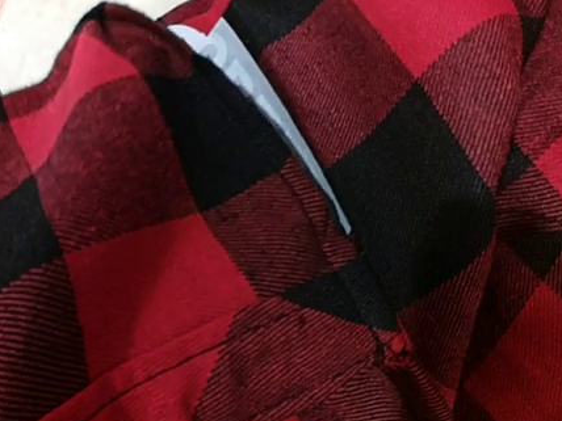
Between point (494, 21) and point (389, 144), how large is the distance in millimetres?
39

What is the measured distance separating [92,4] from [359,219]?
0.592ft

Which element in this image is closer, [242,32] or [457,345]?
[457,345]

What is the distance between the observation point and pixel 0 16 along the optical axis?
0.266m

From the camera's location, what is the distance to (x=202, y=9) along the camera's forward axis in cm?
14.5

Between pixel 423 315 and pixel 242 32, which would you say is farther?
pixel 242 32

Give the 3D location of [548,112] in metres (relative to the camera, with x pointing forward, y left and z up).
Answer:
(0.095, -0.066, 0.024)

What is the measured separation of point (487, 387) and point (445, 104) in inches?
2.81

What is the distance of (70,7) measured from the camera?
211 mm

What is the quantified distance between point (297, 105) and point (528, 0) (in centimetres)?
7.0

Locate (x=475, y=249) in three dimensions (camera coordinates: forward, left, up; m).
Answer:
(0.092, -0.043, -0.008)

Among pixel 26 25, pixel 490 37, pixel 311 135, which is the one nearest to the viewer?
pixel 490 37

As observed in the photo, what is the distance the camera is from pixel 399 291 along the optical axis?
103 mm

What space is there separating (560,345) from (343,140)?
0.075m

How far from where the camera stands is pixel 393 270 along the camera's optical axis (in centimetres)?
10.4

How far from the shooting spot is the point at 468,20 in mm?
90

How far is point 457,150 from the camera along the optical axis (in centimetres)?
9.4

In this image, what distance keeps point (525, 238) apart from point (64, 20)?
240mm

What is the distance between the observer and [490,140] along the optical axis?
0.298ft

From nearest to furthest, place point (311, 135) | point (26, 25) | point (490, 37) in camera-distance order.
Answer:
point (490, 37)
point (311, 135)
point (26, 25)

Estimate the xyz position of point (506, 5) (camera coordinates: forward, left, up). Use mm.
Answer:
(89, -54, 48)

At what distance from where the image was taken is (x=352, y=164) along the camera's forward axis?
0.112 meters
